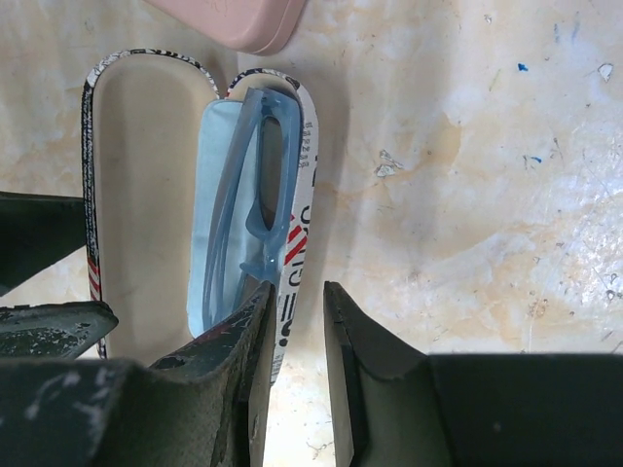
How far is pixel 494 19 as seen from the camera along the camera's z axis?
0.138 meters

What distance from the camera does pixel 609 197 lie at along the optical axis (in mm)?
139

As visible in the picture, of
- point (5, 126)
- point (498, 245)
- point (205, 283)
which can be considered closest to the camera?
point (498, 245)

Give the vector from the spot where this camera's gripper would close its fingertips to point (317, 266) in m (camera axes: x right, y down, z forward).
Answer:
(0.007, -0.005, 0.049)

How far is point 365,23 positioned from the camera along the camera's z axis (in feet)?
0.514

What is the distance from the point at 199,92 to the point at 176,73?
0.013m

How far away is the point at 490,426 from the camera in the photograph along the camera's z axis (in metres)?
0.031

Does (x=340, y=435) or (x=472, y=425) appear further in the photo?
(x=340, y=435)

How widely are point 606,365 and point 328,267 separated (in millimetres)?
162

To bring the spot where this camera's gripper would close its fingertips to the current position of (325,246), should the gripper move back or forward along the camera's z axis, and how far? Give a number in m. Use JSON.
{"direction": "forward", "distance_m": 0.044}

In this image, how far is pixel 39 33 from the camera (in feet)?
0.763

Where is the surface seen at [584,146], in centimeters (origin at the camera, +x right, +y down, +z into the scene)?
(10.0, -3.3, 13.8)

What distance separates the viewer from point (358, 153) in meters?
0.173

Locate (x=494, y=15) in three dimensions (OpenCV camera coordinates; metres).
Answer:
(0.067, -0.081, 0.138)

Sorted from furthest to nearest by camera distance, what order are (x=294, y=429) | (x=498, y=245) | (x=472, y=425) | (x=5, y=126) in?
(x=5, y=126)
(x=294, y=429)
(x=498, y=245)
(x=472, y=425)

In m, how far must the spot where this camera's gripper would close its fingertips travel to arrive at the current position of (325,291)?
0.010

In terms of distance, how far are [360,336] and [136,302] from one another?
0.489 feet

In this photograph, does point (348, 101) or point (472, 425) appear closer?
point (472, 425)

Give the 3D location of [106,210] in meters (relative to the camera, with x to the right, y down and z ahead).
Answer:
(-0.094, -0.012, 0.175)

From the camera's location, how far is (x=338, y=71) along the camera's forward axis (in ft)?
0.546

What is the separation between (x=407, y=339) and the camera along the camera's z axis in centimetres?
18.8

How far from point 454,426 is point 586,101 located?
14.6 cm

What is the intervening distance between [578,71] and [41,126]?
0.303 m

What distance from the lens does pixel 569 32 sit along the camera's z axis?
0.131 m

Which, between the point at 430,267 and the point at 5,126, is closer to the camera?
the point at 430,267

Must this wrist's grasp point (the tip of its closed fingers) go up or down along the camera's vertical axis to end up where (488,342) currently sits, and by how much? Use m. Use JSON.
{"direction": "down", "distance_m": 0.028}

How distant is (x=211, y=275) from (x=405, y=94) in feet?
0.383
